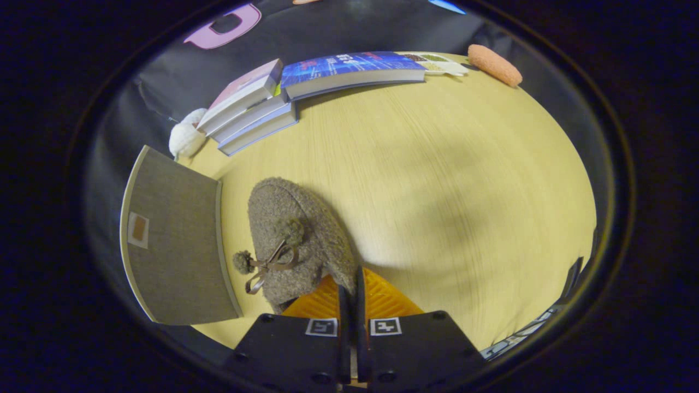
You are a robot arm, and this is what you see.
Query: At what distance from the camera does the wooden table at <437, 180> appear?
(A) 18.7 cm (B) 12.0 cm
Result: A
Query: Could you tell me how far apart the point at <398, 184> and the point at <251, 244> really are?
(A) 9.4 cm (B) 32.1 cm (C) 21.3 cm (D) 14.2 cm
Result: C
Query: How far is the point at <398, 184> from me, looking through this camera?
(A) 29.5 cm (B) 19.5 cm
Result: B
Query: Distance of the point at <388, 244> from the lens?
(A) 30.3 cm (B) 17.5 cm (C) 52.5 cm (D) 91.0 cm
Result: B
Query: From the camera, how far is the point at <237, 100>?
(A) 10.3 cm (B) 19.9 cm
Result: B
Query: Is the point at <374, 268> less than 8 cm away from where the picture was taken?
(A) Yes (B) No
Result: B
